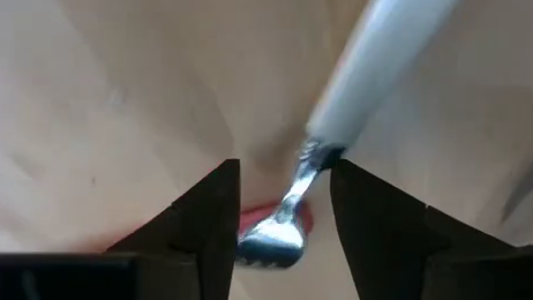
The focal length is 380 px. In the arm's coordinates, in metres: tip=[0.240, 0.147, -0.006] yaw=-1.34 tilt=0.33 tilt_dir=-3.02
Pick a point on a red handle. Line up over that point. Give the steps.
Red handle: at (260, 215)
Spot straight below the gripper: (290, 161)
Gap right in the image ≈ -0.009 m
Gap up in the image ≈ -0.021 m
Image right, in the arm's axes = (cos(yaw), sin(yaw)) = (cos(-1.34), sin(-1.34)) = (0.229, -0.973)
Image up, in the arm's axes = (-sin(yaw), cos(yaw)) = (0.973, 0.229)
Move = gap right × image right + gap up × image up = -0.009 × (0.229, -0.973) + (-0.021) × (0.973, 0.229) = (-0.022, 0.004) m
Target = tip + move = (0.240, 0.147) + (-0.022, 0.004) = (0.218, 0.151) m
Length of the move = √((-0.022)² + 0.004²) = 0.022 m
Lined up to begin with (within 0.02 m)? 0.022 ≥ 0.02, so no
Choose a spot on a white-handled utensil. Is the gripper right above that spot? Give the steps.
White-handled utensil: at (405, 16)
Spot straight below the gripper: (290, 161)
Gap right in the image ≈ 0.023 m
Gap up in the image ≈ 0.049 m
Image right, in the arm's axes = (cos(yaw), sin(yaw)) = (cos(-1.34), sin(-1.34)) = (0.229, -0.973)
Image up, in the arm's axes = (-sin(yaw), cos(yaw)) = (0.973, 0.229)
Move = gap right × image right + gap up × image up = 0.023 × (0.229, -0.973) + 0.049 × (0.973, 0.229) = (0.053, -0.011) m
Target = tip + move = (0.240, 0.147) + (0.053, -0.011) = (0.293, 0.136) m
Length of the move = √(0.053² + (-0.011)²) = 0.054 m
Lined up (within 0.02 m)? 0.054 ≥ 0.02, so no
